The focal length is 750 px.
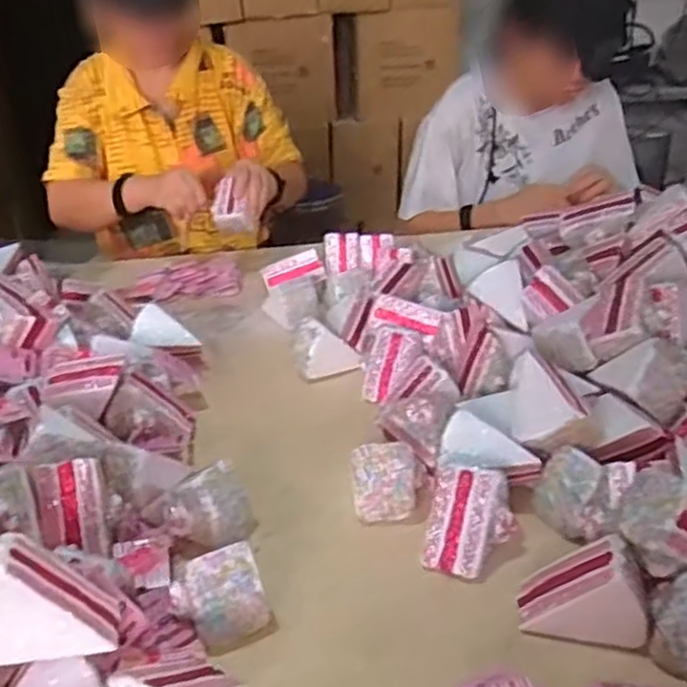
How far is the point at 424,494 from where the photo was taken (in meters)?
0.695

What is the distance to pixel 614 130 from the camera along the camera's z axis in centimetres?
167.5

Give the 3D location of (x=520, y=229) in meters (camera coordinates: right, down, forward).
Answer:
(0.254, -0.164, 1.104)

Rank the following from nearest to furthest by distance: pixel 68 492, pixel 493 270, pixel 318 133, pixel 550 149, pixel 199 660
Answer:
1. pixel 199 660
2. pixel 68 492
3. pixel 493 270
4. pixel 550 149
5. pixel 318 133

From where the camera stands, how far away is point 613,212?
3.252 ft

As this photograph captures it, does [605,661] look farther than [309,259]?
No

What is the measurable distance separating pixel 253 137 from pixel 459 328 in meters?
0.785

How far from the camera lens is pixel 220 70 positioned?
57.55 inches

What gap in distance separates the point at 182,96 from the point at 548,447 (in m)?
1.061

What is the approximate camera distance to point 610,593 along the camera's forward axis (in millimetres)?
542

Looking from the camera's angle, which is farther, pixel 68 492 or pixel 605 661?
pixel 68 492

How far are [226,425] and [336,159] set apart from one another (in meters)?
1.895

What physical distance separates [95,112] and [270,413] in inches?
32.05

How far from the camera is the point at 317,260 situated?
3.642 ft

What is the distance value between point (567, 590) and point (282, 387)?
17.09 inches

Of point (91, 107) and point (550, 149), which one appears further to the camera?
point (550, 149)

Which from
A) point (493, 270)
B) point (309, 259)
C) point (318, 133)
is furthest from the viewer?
point (318, 133)

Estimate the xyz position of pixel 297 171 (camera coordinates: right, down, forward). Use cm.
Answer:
(-9.4, -34.4, 151.1)

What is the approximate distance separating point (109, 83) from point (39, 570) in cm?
114.9

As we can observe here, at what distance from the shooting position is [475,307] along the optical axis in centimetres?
89.4

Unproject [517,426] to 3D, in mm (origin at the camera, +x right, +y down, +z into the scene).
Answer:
(163, 79, 717)

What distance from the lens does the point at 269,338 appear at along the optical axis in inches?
40.55

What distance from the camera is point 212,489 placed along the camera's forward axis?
622mm
